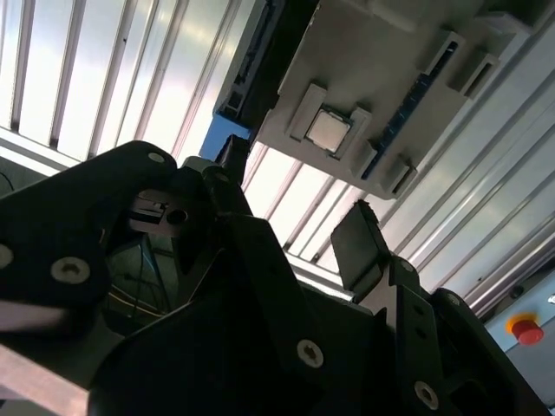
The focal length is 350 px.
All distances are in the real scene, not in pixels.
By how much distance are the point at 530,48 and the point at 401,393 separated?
13.82 inches

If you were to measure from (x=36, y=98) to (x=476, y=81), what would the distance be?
0.411 meters

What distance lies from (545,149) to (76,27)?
0.463 metres

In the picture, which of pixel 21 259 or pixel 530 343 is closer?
pixel 21 259

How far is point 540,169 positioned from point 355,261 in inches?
13.18

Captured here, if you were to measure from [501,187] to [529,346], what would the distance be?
230 millimetres

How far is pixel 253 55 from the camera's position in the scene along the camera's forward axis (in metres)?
0.167

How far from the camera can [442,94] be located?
12.28 inches

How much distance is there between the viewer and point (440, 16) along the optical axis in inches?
11.09

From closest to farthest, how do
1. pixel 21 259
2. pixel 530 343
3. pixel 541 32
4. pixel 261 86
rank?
pixel 21 259 < pixel 261 86 < pixel 541 32 < pixel 530 343

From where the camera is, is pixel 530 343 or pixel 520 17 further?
pixel 530 343

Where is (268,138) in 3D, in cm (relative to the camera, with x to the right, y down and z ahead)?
(-0.7, -6.7, 34.0)

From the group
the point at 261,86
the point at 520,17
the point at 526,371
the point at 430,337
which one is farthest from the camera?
the point at 526,371

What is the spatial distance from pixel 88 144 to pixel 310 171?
23.6 centimetres

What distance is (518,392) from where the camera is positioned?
0.086 meters

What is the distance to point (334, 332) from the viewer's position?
0.269ft

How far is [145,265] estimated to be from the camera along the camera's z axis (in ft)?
4.888

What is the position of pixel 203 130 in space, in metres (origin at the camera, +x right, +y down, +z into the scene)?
(-0.073, -0.077, 0.349)

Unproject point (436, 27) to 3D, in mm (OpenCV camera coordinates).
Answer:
(135, -151, 286)

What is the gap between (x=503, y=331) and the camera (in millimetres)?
419

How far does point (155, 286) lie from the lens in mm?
1553

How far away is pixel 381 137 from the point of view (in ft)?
1.083

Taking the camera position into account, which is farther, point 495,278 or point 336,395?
point 495,278
